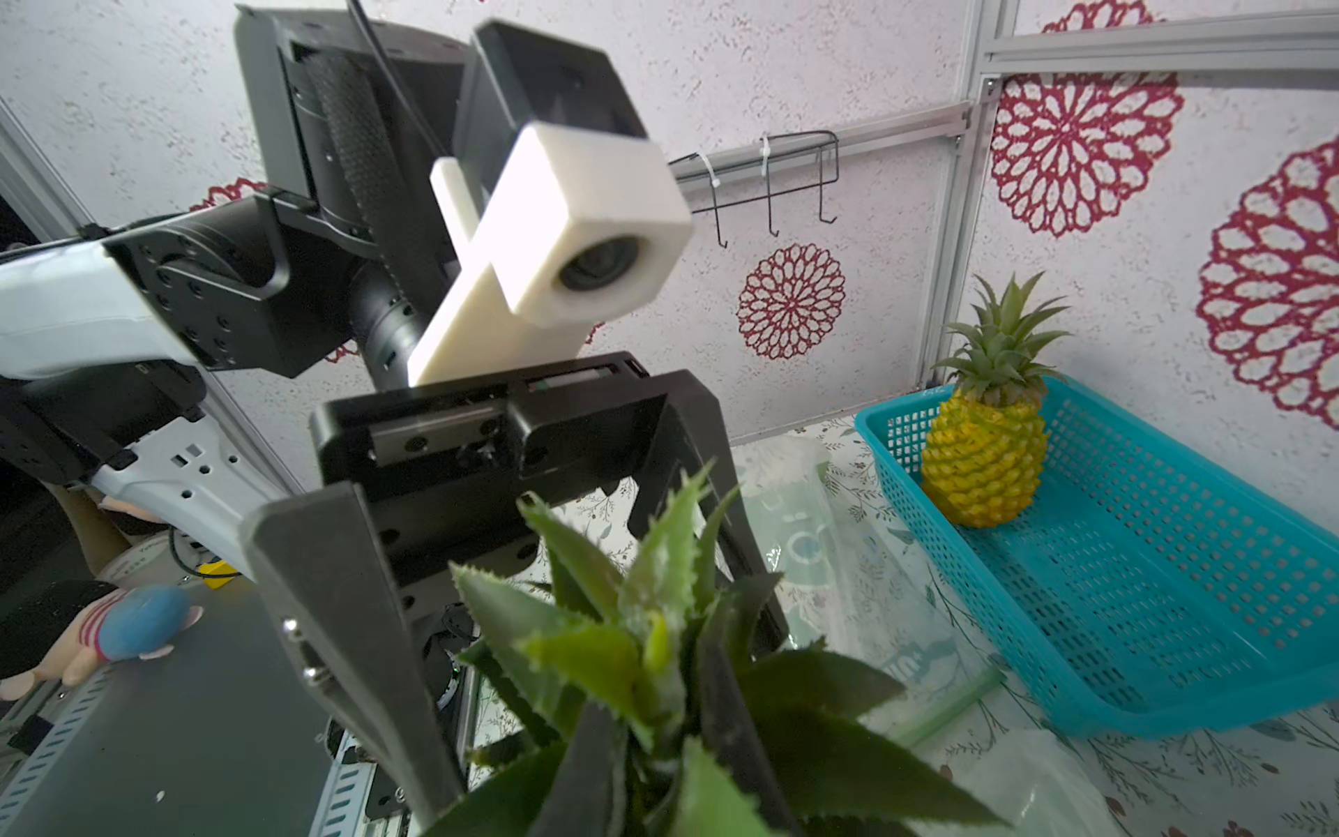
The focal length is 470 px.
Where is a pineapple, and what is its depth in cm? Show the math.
Pixel: (983, 457)
Opposite edges: (969, 526), (1015, 280)
Size in the image = √((1015 − 969)² + (526 − 280)²) = 250 px
True size ≈ 25.2 cm
Distance = focal length × true size ÷ size in the image = 470 × 25.2 ÷ 250 = 47.4 cm
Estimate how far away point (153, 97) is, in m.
0.463
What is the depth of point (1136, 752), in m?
0.368
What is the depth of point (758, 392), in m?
0.780
